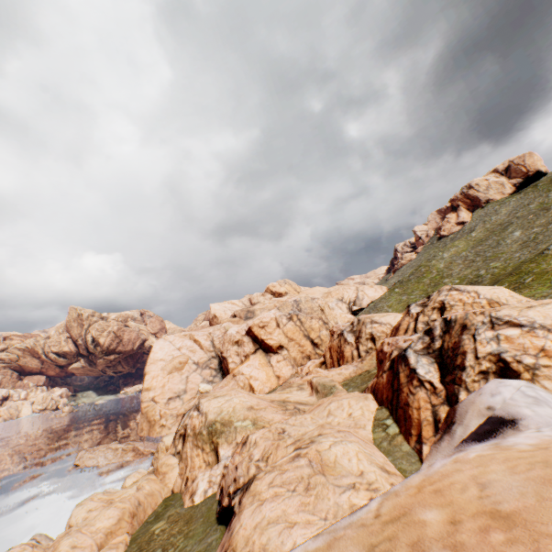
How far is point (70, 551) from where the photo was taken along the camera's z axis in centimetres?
1750

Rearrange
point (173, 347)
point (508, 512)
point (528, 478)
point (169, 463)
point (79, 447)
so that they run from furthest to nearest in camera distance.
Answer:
point (173, 347)
point (79, 447)
point (169, 463)
point (528, 478)
point (508, 512)

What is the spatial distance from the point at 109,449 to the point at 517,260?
75.9 m

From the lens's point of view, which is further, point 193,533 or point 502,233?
point 502,233

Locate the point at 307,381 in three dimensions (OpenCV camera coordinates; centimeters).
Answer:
(396, 1353, 3707)

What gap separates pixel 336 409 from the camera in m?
21.1

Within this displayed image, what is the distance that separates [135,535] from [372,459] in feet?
60.2

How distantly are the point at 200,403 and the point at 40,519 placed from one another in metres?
20.5

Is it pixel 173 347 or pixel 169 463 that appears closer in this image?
pixel 169 463

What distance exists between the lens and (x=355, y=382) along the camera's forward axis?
34.3m

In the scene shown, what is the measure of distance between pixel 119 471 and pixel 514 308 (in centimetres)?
4832

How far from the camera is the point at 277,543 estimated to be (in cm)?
1035

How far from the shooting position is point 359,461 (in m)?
13.7

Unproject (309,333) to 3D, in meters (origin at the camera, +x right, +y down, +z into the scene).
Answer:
(7.53, 13.29, 66.73)

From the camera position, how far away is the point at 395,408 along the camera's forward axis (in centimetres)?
1866

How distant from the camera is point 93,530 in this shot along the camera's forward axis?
757 inches

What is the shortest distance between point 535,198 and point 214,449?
99651 mm

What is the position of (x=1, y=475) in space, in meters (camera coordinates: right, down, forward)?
(-44.33, 32.34, 46.35)

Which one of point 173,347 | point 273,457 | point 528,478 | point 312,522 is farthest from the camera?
point 173,347

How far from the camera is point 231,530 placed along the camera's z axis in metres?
12.0

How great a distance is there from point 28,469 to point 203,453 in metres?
44.4

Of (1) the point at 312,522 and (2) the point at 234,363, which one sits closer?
(1) the point at 312,522

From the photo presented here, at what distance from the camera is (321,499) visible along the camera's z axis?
475 inches
